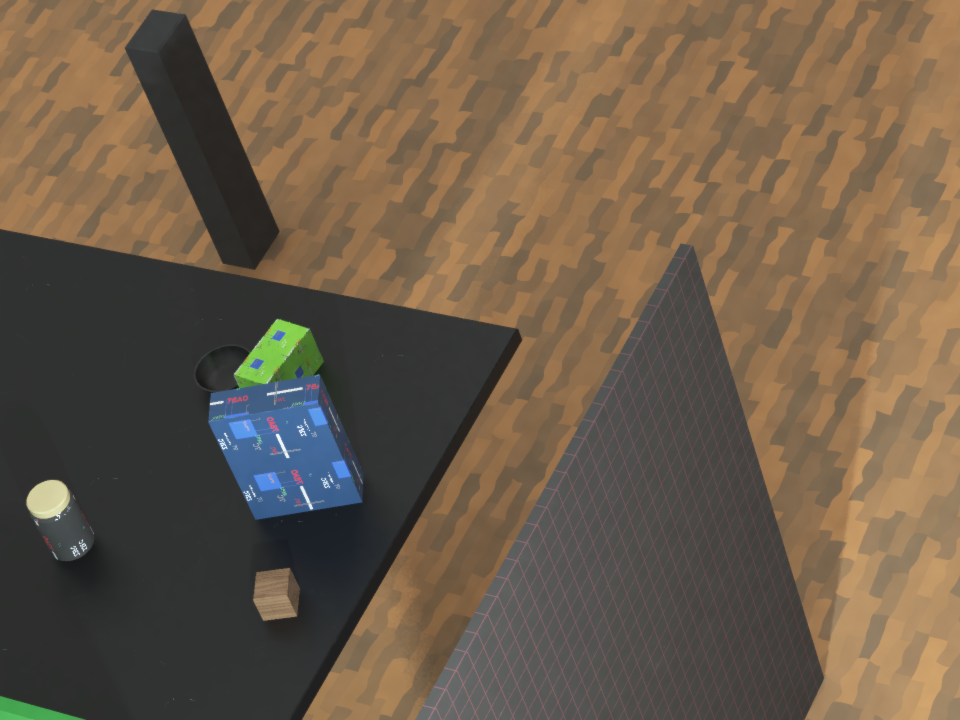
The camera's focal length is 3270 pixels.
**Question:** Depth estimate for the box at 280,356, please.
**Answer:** 16 feet

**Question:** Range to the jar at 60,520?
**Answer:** 16 feet

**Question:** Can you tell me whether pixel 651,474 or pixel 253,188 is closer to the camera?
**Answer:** pixel 651,474

